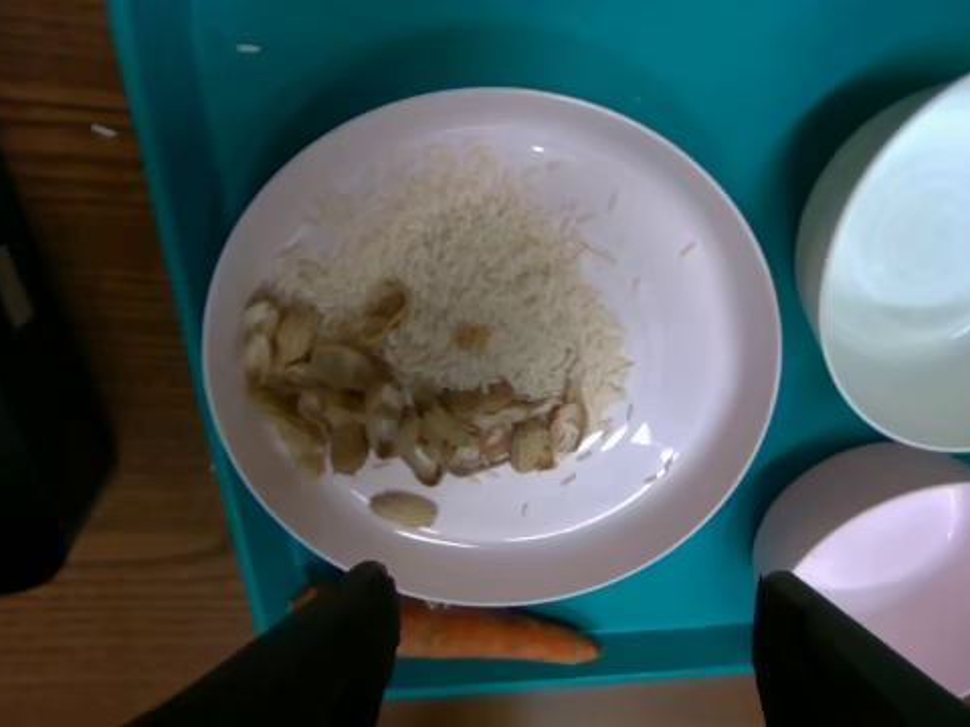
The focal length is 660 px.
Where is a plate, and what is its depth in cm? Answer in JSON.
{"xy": [532, 538], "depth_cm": 26.4}
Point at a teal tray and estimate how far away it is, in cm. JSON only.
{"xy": [752, 77], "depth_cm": 20.3}
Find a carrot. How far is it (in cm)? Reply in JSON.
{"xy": [451, 633], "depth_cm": 26.4}
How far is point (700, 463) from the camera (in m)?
0.250
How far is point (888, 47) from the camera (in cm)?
20.3
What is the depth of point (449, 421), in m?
0.211
